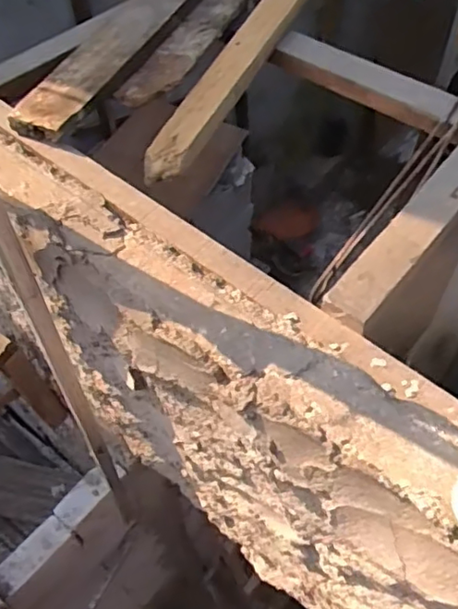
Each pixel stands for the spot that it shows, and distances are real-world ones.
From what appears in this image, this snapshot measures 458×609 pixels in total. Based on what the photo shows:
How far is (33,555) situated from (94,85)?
1.119m

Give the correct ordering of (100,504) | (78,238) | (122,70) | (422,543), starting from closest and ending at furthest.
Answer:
1. (422,543)
2. (78,238)
3. (122,70)
4. (100,504)

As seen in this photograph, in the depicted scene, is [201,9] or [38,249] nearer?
[38,249]

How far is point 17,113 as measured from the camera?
0.840 metres

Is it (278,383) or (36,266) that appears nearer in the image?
(278,383)

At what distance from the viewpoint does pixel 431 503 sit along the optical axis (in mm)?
559

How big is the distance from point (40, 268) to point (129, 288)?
167 mm

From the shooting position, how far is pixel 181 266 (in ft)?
2.350

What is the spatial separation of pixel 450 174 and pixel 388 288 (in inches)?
8.24

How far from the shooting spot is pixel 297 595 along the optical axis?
1.117m

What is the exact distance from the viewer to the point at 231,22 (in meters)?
1.046

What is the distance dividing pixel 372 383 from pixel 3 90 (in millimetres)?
743

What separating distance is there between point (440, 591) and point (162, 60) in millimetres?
823

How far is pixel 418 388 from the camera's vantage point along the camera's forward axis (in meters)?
0.669

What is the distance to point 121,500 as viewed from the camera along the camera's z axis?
5.101 ft

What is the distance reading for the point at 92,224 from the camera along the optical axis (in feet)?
2.423

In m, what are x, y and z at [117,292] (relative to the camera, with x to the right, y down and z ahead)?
(-0.131, -0.015, 0.706)

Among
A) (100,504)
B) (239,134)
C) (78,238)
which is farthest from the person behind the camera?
(239,134)

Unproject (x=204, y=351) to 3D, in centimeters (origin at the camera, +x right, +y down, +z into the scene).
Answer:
(-2.7, 5.0, 65.5)

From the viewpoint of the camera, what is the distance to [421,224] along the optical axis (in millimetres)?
755

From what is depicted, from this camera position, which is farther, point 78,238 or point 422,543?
point 78,238

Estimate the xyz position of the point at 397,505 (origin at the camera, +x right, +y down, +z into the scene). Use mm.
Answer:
(154, 183, 576)

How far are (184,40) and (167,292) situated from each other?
1.707 feet
